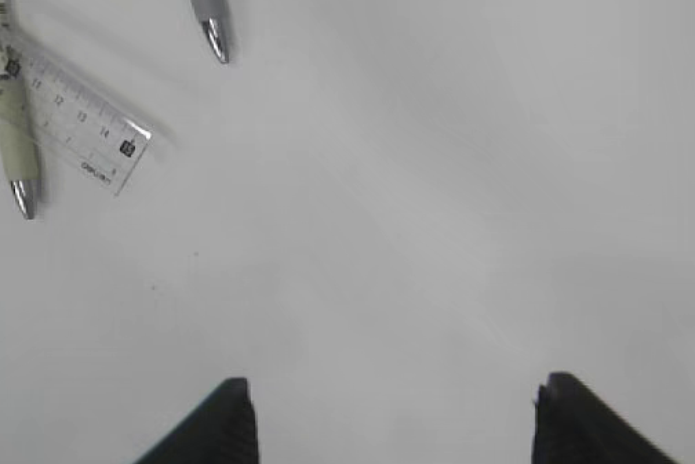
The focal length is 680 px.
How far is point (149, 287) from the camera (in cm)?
28.7
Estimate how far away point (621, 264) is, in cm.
29.1
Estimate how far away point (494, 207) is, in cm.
28.3
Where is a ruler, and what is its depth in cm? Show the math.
Pixel: (73, 120)
Edge pixels: (15, 124), (59, 63)
Apparent span = sqrt((59 - 15)^2 + (124 - 63)^2) = 75 px
Physical span ≈ 2.8 cm
Depth = focal length * physical span / apparent span = 680 * 2.8 / 75 = 25.4 cm
